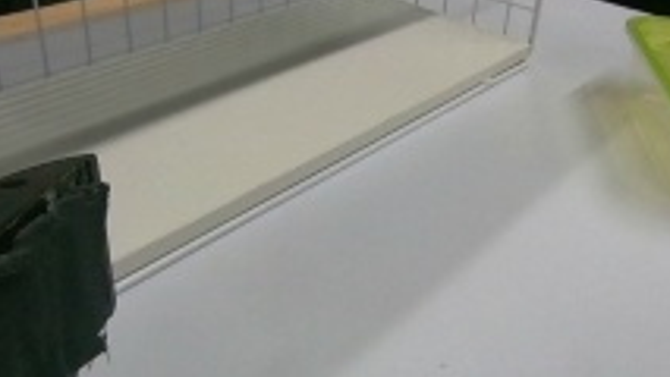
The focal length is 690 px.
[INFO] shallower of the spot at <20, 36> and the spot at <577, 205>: the spot at <577, 205>
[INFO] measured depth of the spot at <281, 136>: 34 cm
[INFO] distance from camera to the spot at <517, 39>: 45 cm
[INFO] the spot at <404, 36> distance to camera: 45 cm
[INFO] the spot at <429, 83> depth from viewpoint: 40 cm
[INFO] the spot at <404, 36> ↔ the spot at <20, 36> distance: 24 cm
